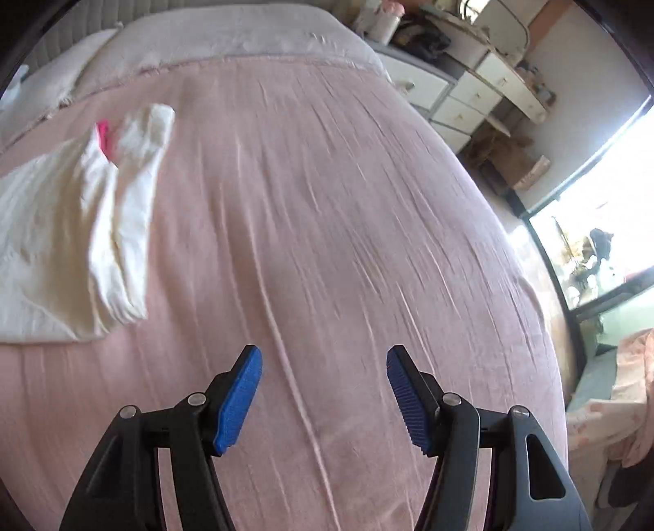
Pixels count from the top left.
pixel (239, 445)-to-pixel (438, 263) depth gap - 10.4cm
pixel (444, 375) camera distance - 19.1cm
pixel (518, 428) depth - 5.3cm
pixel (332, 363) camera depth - 17.3cm
